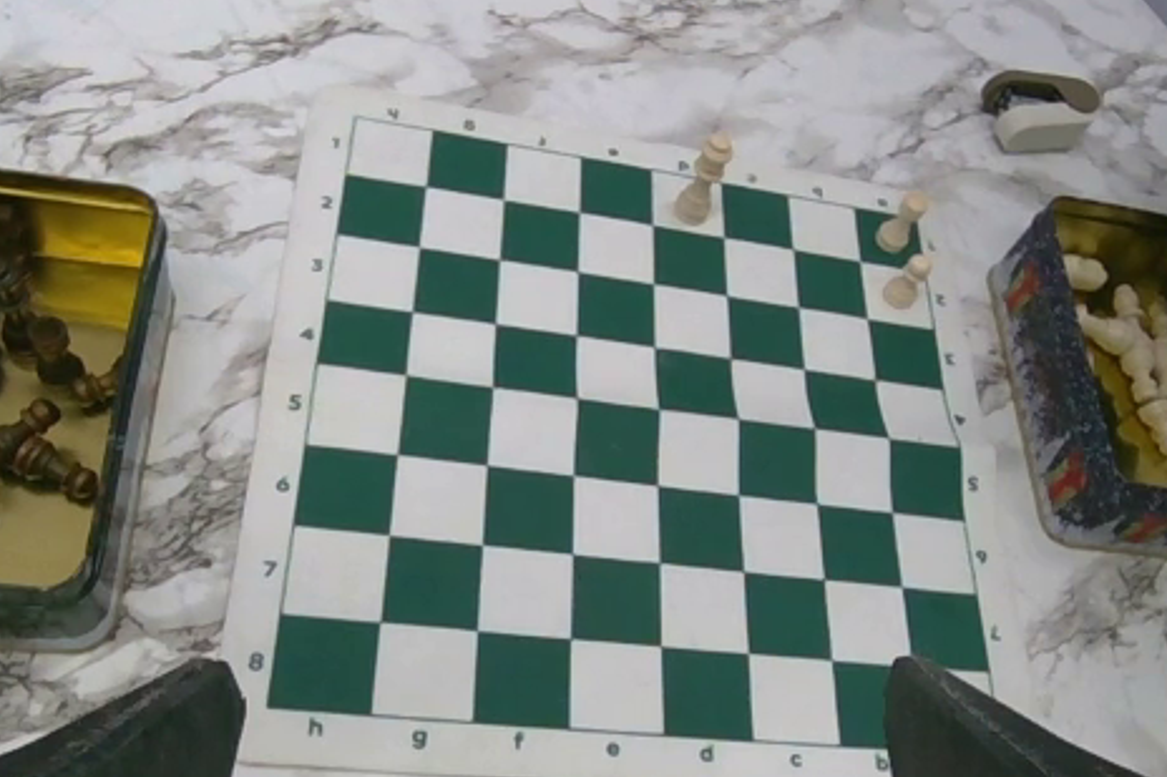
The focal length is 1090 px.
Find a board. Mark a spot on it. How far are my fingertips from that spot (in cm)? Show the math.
Where the fingertips would meet: at (558, 684), depth ~ 14.9 cm
Board: at (617, 431), depth ~ 48.0 cm
Ahead = object depth - fingertip depth = 48.0 - 14.9 = 33.1 cm
Right of the fingertips ~ 1.0 cm
Down from the fingertips ~ -6.9 cm
Total distance = sqrt(ahead**2 + right**2 + down**2) = sqrt(33.1**2 + 1.0**2 + (-6.9)**2) = 33.8 cm
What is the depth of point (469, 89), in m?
0.550
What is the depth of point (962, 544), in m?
0.499
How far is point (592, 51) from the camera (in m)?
0.584
